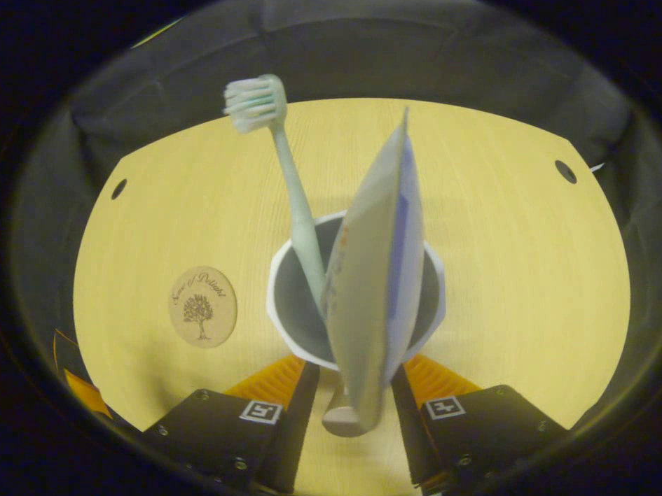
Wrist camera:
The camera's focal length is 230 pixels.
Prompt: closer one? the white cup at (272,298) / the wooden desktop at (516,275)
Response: The white cup is closer.

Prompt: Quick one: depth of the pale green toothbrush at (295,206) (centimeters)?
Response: 10.1 cm.

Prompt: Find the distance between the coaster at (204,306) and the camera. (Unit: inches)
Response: I'd estimate 7.6 in.

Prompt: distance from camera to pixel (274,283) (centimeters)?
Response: I'd estimate 10.1 cm.

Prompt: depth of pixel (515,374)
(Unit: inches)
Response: Estimated at 5.1 in.

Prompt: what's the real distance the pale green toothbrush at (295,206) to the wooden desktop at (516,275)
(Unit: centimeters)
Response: Straight line: 21.6 cm.

